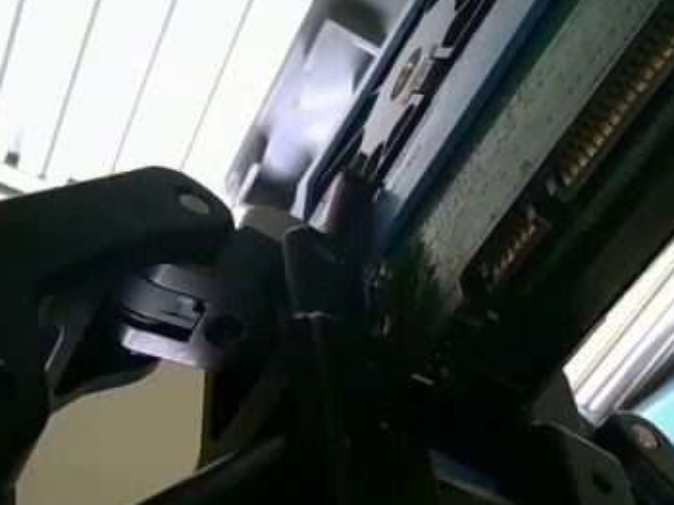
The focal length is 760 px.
the spot at (451, 259) vs the spot at (99, 488) nearer	The spot at (451, 259)
the spot at (488, 257) z-depth	10 cm
deeper object, the spot at (181, 108) vs the spot at (316, 255)	The spot at (181, 108)
spatial distance the spot at (99, 488) to the spot at (509, 60)	184 cm
sensor-to-spot at (509, 60) distance	11 cm
the spot at (268, 336) z-depth	11 cm
Distance (the spot at (268, 336), the spot at (488, 257))	3 cm
distance the spot at (316, 255) to the spot at (181, 108)	39 cm
